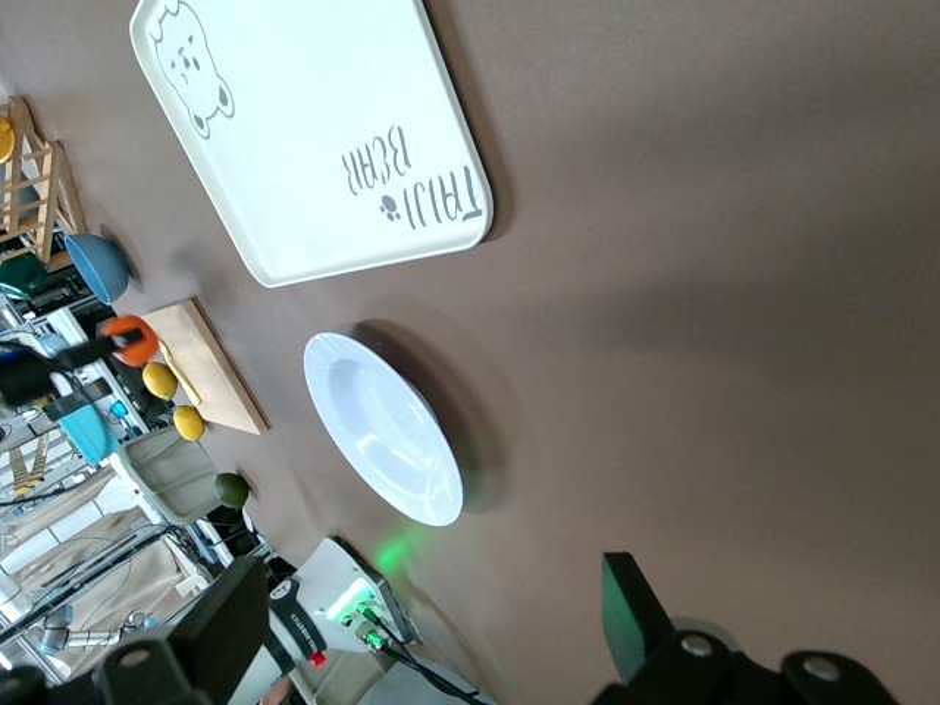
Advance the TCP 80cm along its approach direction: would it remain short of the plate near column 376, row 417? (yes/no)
no

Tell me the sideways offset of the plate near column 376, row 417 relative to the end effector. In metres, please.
Close to 0.087m left.

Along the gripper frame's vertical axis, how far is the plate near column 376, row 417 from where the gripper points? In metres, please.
The gripper should go 0.057m down.

